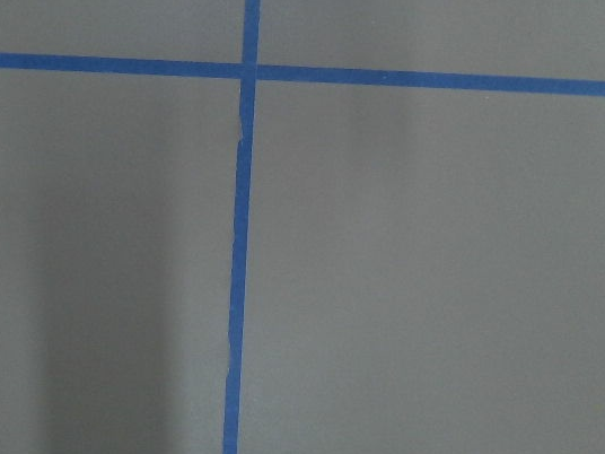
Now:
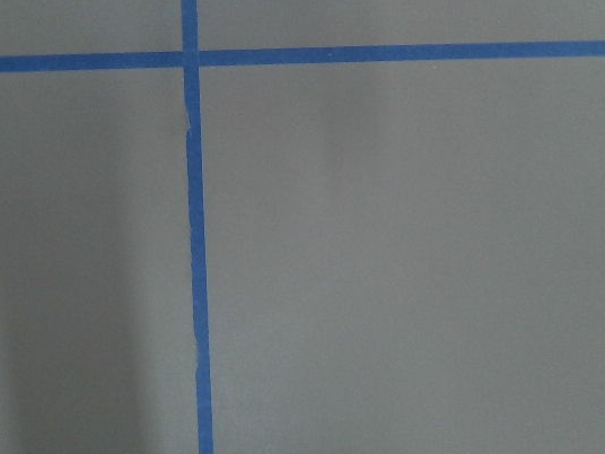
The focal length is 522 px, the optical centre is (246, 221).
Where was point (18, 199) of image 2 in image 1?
[71, 193]
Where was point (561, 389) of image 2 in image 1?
[589, 427]
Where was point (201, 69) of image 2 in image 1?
[258, 82]
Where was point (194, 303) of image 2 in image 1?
[231, 308]
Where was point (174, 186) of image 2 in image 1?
[221, 193]
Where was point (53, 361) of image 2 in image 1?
[89, 354]
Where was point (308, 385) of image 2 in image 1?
[336, 400]
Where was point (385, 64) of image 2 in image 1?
[437, 91]
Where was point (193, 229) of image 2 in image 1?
[236, 236]
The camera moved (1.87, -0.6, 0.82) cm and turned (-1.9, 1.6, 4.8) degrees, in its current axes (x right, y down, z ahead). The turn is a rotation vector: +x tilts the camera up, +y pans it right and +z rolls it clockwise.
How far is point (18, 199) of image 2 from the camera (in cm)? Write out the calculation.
In image 1: (71, 193)
Lens distortion: small
Without the rotation = (71, 193) rotated by (1.9, -1.6, -4.8) degrees = (52, 191)
Parallax in x = 52 - 18 = 34 px
Pixels from centre = 52 - 246 = -194 px
Depth = (focal length * move right - pixels from centre * move ahead) / parallax = (522 * 1.87 - (-194) * 0.82) / 34 = (976.14 - (-159.08)) / 34 = 1135.22 / 34 = 33.4 cm
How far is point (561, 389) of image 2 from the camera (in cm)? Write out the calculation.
In image 1: (589, 427)
Lens distortion: small
Without the rotation = (589, 427) rotated by (1.9, -1.6, -4.8) degrees = (580, 376)
Parallax in x = 580 - 561 = 19 px
Pixels from centre = 580 - 246 = 334 px
Depth = (focal length * move right - pixels from centre * move ahead) / parallax = (522 * 1.87 - 334 * 0.82) / 19 = (976.14 - 273.88) / 19 = 702.26 / 19 = 37.0 cm
